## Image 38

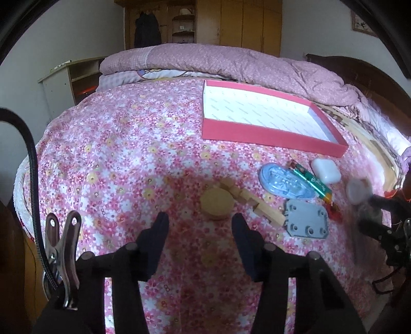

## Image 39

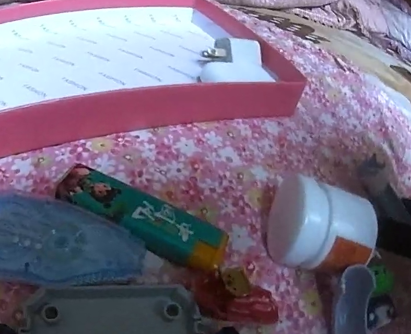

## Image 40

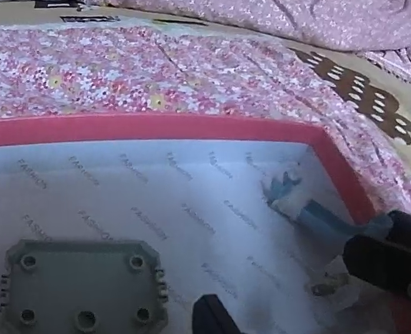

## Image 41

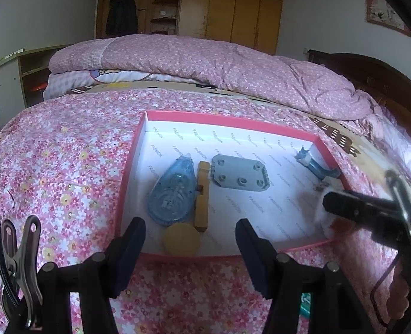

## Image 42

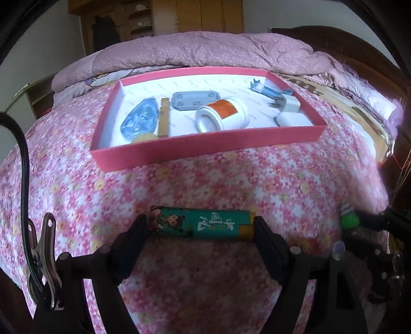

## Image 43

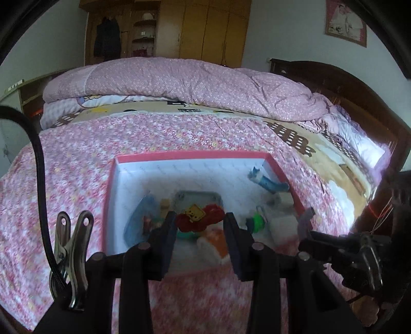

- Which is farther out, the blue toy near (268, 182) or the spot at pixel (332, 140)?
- the spot at pixel (332, 140)
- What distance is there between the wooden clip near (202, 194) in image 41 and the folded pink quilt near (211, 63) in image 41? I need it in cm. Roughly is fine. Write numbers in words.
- sixty-one centimetres
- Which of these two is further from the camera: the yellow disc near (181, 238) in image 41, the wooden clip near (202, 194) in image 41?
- the wooden clip
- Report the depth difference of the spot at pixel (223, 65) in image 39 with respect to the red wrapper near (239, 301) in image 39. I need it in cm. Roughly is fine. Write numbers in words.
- ten centimetres
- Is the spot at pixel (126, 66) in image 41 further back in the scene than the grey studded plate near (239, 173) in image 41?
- yes
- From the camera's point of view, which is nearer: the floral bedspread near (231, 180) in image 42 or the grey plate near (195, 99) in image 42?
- the floral bedspread
